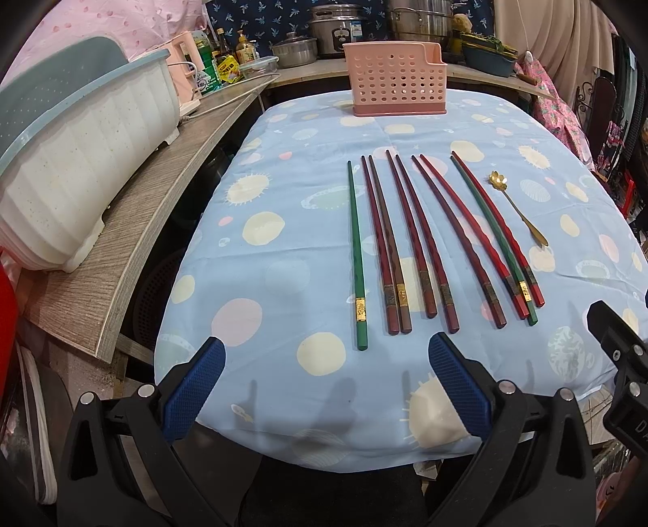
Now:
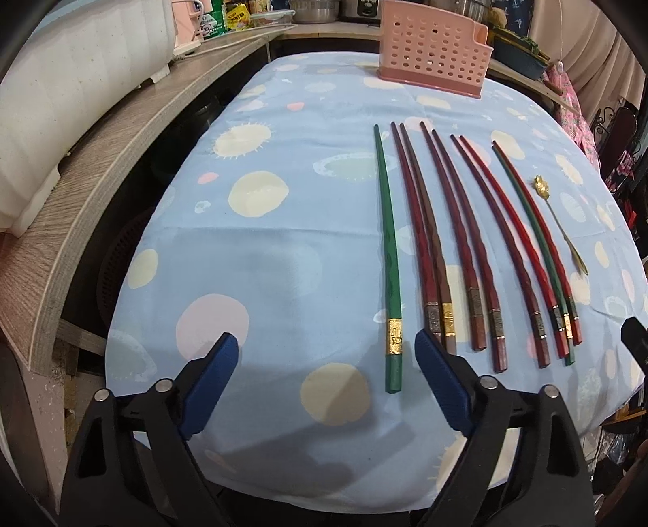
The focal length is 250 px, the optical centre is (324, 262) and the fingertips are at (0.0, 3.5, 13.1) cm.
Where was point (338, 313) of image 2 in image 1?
[321, 300]
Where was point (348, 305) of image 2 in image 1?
[328, 293]
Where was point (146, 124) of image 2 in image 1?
[173, 183]
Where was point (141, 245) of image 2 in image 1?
[180, 273]
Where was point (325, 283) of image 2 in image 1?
[312, 282]
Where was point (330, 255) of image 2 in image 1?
[315, 263]
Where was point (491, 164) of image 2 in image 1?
[447, 172]
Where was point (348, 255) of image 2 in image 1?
[327, 261]
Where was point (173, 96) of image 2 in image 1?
[189, 159]
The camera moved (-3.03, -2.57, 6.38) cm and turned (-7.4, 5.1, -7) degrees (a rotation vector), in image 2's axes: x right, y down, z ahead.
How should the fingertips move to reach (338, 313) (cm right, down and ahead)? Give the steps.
In image 1: (321, 300)
Lens distortion: small
Corrected for the turn = (321, 300) rotated by (7.4, -5.1, 7) degrees = (296, 266)
Disparity in y = 266 − 313 = -47 px
Pixels from centre = 266 − 262 = 4 px
Depth = (focal length × move down − pixels from centre × move ahead) ÷ disparity = (250 × (-2.57) − 4 × 6.38) ÷ (-47) = (-642.5 − 25.52) ÷ (-47) = -668.02 ÷ (-47) = 14.2 cm
Right of the camera = (x − centre x) × depth ÷ focal length = (338 − 324) × 14.2 ÷ 250 = 0.8 cm
Down from the camera = (y − centre y) × depth ÷ focal length = (313 − 262) × 14.2 ÷ 250 = 2.9 cm
From the fingertips = (right, down, depth) − fingertips = (0.8, 2.9, 14.2) − (0.0, 3.5, 13.1) = (0.8, -0.6, 1.1) cm
Would closing now pinch that exact spot? maybe
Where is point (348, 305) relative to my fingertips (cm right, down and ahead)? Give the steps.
In image 1: (328, 293)
Lens distortion: small
Corrected for the turn = (328, 293) rotated by (7.4, -5.1, 7) degrees = (304, 260)
Disparity in y = 260 − 305 = -45 px
Pixels from centre = 260 − 262 = -2 px
Depth = (focal length × move down − pixels from centre × move ahead) ÷ disparity = (250 × (-2.57) − (-2) × 6.38) ÷ (-45) = (-642.5 − (-12.76)) ÷ (-45) = -629.74 ÷ (-45) = 14.0 cm
Right of the camera = (x − centre x) × depth ÷ focal length = (348 − 324) × 14.0 ÷ 250 = 1.3 cm
Down from the camera = (y − centre y) × depth ÷ focal length = (305 − 262) × 14.0 ÷ 250 = 2.4 cm
From the fingertips = (right, down, depth) − fingertips = (1.3, 2.4, 14.0) − (0.0, 3.5, 13.1) = (1.3, -1.1, 0.9) cm
Would closing now pinch that exact spot? maybe
